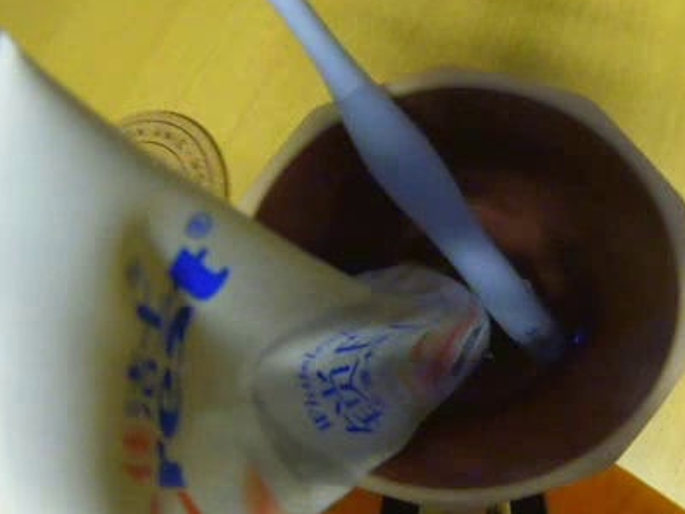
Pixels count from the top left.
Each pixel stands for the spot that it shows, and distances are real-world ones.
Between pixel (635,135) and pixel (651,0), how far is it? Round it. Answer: 8 cm
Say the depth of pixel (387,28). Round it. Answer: 22 cm
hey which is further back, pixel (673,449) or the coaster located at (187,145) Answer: the coaster located at (187,145)
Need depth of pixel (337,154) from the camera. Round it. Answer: 10 cm
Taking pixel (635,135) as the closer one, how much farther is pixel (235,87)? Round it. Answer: 5 cm
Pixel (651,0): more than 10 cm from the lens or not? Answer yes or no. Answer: yes
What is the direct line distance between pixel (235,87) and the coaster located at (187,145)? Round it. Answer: 4 cm
